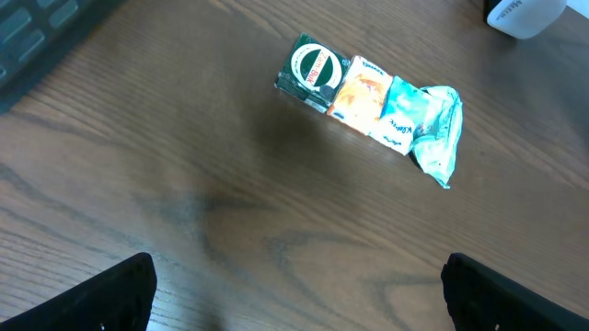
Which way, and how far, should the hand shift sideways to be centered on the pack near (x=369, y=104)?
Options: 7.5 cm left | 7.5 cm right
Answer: 7.5 cm right
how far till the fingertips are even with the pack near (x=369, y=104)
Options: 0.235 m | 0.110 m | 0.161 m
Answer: 0.235 m
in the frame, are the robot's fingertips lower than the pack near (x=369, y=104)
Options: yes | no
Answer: yes
